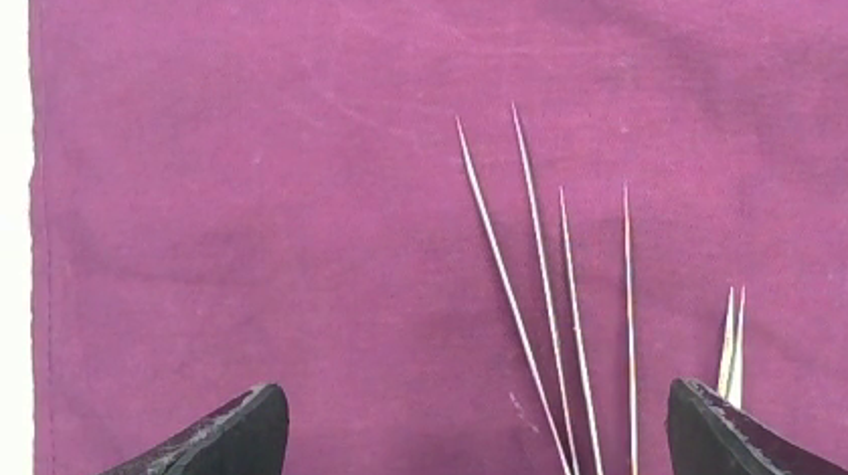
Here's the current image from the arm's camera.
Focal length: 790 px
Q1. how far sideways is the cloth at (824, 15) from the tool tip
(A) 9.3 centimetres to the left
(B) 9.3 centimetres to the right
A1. (B) 9.3 centimetres to the right

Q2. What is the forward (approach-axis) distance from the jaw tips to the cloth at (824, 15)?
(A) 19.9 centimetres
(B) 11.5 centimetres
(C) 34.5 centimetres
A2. (B) 11.5 centimetres

